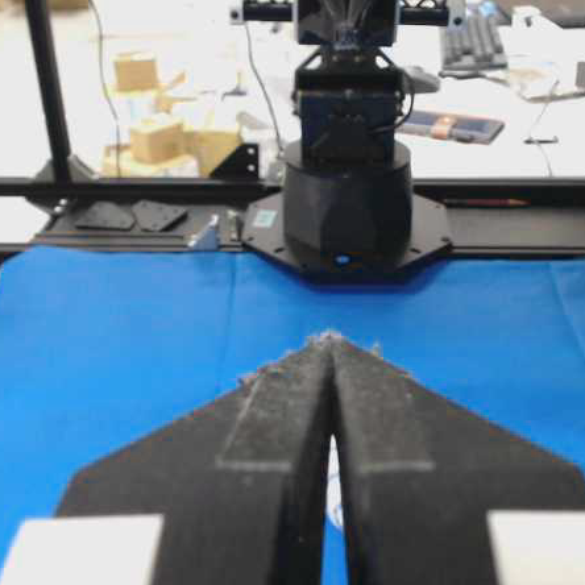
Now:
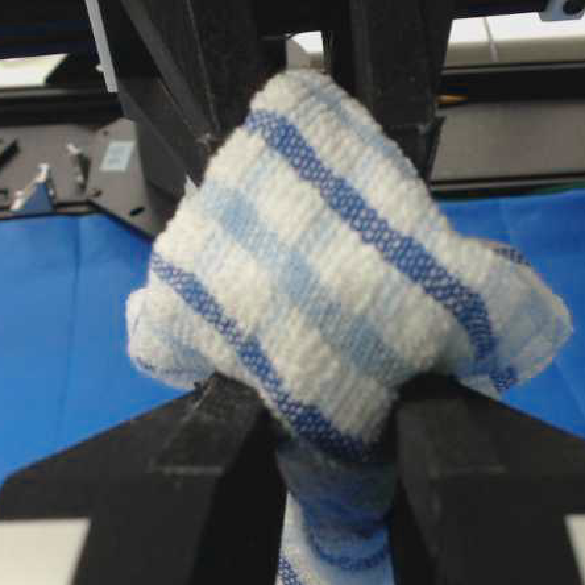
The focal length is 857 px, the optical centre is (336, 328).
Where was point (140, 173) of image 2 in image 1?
[281, 228]
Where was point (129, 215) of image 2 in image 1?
[274, 252]
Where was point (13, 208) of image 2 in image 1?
[189, 245]
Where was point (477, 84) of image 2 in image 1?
[538, 193]
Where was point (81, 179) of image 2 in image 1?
[235, 235]
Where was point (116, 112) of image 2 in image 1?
[265, 193]
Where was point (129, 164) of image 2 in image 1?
[273, 223]
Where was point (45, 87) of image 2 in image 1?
[209, 179]
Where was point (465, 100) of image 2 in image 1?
[527, 204]
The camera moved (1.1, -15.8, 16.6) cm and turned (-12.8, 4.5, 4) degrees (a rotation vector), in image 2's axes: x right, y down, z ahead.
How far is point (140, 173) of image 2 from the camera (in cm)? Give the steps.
In image 1: (281, 228)
Lens distortion: small
With the camera's turn undone = (281, 228) rotated by (12.8, -4.5, -4) degrees = (194, 30)
Shift in y = 30 - 173 = -143 px
Pixels from centre = 30 - 328 = -298 px
Depth = (focal length * move down - pixels from centre * move ahead) / shift = (857 * (-15.8) - (-298) * 16.6) / (-143) = (-13540.6 - (-4946.8)) / (-143) = -8593.8 / (-143) = 60.1 cm
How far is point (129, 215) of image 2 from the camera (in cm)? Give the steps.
In image 1: (274, 252)
Lens distortion: small
With the camera's turn undone = (274, 252) rotated by (12.8, -4.5, -4) degrees = (189, 57)
Shift in y = 57 - 215 = -158 px
Pixels from centre = 57 - 328 = -271 px
Depth = (focal length * move down - pixels from centre * move ahead) / shift = (857 * (-15.8) - (-271) * 16.6) / (-158) = (-13540.6 - (-4498.6)) / (-158) = -9042 / (-158) = 57.2 cm
